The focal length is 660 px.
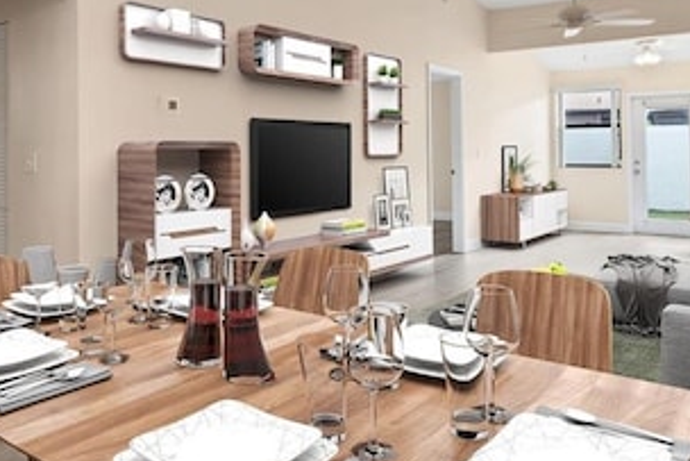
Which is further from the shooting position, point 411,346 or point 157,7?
point 157,7

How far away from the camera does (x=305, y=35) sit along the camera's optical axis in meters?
4.97

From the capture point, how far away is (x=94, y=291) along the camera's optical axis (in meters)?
1.82

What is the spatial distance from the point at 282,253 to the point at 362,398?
3.32 metres

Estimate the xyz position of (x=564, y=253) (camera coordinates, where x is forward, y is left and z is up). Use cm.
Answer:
(826, -259, -24)

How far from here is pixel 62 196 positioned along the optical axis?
363cm

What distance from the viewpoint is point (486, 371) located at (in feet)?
3.73

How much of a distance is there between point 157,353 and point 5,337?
0.37m

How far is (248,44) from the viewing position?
4.45 m

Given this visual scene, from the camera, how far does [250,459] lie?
98 centimetres

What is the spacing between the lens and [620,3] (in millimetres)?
7377

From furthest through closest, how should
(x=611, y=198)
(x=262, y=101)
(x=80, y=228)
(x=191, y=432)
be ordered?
(x=611, y=198)
(x=262, y=101)
(x=80, y=228)
(x=191, y=432)

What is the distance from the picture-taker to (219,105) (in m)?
4.43

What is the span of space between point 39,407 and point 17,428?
0.28ft

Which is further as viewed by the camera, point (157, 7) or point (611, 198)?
point (611, 198)

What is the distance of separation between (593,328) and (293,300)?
3.48ft

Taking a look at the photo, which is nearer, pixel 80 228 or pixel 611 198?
pixel 80 228

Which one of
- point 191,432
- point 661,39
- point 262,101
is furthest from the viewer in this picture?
point 661,39

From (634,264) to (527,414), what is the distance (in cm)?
385

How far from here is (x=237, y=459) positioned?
974 mm

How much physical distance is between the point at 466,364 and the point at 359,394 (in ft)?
0.69

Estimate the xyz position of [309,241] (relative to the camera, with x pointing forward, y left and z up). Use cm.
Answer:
(515, 29, -7)

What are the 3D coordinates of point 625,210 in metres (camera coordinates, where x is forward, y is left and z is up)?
(9.86, -3.97, 0.33)
